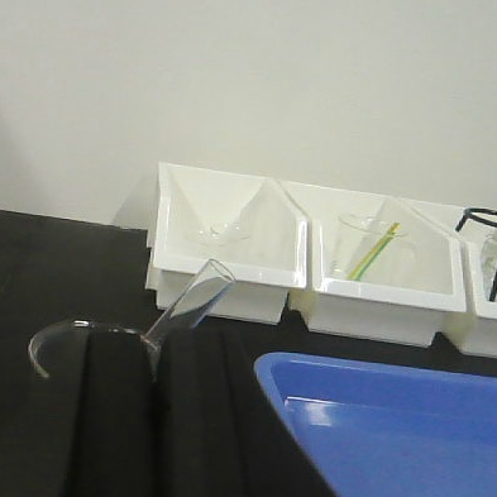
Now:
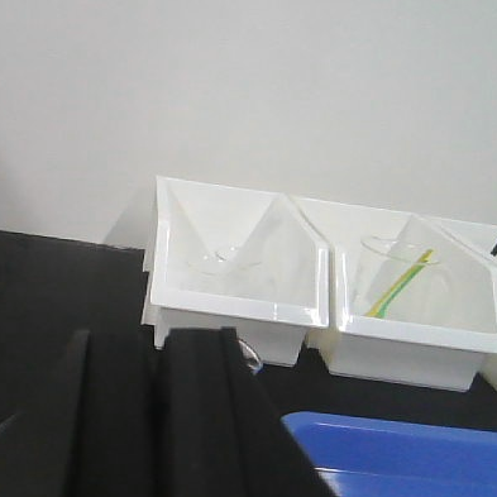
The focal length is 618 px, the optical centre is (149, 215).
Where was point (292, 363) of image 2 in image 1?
[276, 321]
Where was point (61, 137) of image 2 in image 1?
[73, 127]
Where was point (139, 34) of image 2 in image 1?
[144, 35]
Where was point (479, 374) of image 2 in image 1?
[441, 333]
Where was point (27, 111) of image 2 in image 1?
[43, 104]
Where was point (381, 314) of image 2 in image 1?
[356, 279]
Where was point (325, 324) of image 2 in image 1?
[303, 285]
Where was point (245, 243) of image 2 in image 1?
[239, 222]
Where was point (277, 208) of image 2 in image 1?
[265, 190]
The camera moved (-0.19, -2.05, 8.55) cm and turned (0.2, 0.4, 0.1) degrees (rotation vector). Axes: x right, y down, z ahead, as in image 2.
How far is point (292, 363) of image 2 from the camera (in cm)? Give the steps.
Match in image 1: (276, 321)
Lens distortion: small
Corrected for the turn = (276, 321) rotated by (-0.2, -0.4, -0.1) degrees = (272, 323)
Shift in y = 323 - 363 = -40 px
Pixels from centre = 323 - 215 = 108 px
Depth = (focal length * move down - pixels from centre * move ahead) / shift = (618 * (-2.05) - 108 * 8.55) / (-40) = (-1266.9 - 923.4) / (-40) = -2190.3 / (-40) = 54.8 cm
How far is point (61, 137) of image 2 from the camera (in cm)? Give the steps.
Match in image 1: (73, 127)
Lens distortion: small
Corrected for the turn = (73, 127) rotated by (-0.2, -0.4, -0.1) degrees = (69, 129)
Shift in x = 69 - 61 = 8 px, too small to triangulate
Depth ~ 77.2 cm
